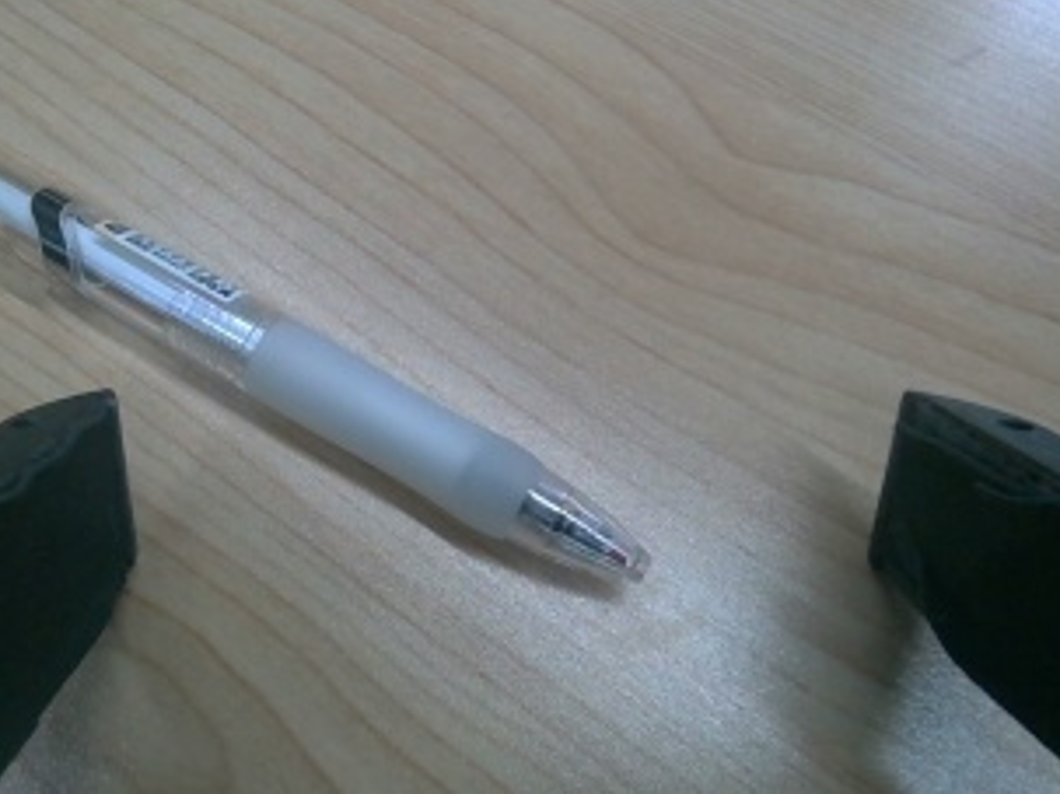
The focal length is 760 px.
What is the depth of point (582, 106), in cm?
13.0
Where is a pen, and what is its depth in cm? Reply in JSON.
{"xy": [467, 470], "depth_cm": 9.1}
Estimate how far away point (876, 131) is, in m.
0.128
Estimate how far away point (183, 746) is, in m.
0.086
